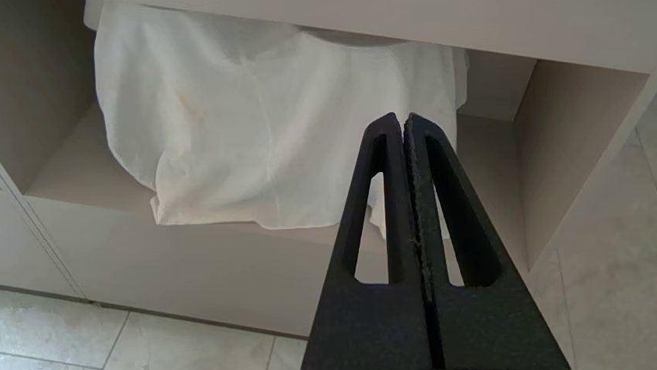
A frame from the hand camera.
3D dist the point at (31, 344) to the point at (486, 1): 111.5 centimetres
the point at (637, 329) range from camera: 115.2 centimetres
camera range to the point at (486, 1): 43.5 centimetres
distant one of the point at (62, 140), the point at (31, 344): the point at (31, 344)
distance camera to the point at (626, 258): 125.9 centimetres
